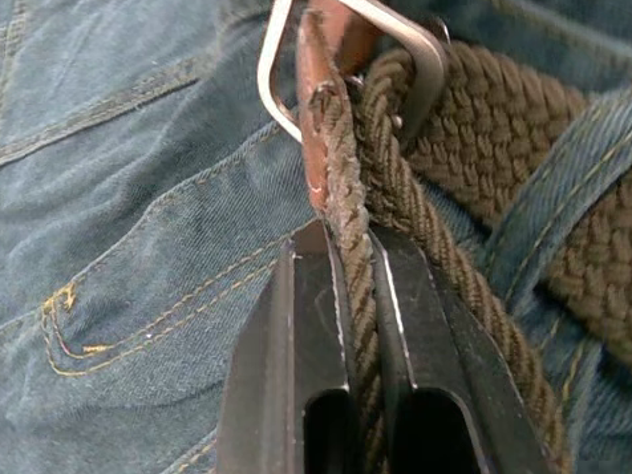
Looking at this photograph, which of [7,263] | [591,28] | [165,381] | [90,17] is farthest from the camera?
[90,17]

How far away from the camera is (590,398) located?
87mm

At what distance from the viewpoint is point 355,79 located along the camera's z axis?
97 millimetres

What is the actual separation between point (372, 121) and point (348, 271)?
0.099ft

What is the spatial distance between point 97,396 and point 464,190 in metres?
0.124

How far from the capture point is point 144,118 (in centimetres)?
19.8

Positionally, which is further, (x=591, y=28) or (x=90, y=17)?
(x=90, y=17)

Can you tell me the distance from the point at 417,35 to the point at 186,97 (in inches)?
4.16

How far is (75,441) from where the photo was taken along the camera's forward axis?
0.519 feet

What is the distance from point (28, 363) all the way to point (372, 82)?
153mm

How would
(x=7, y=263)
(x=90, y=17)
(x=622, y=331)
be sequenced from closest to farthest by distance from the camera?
(x=622, y=331)
(x=7, y=263)
(x=90, y=17)

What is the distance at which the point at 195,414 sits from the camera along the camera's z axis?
0.460ft

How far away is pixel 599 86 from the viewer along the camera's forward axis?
3.94 inches

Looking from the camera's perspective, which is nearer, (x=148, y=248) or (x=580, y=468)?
(x=580, y=468)

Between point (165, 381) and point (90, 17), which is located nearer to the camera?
point (165, 381)

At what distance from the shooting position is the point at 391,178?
8.6 centimetres

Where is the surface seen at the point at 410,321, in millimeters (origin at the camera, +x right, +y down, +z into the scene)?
(11, 10, 65)

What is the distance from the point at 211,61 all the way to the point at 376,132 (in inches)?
4.70

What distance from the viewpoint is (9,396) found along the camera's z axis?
17.7 centimetres

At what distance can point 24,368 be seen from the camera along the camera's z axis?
0.178 meters

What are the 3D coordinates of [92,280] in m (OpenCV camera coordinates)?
(-0.074, 0.015, 0.174)

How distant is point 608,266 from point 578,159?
18 millimetres

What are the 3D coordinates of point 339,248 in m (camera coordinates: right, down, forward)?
(0.003, 0.002, 0.076)
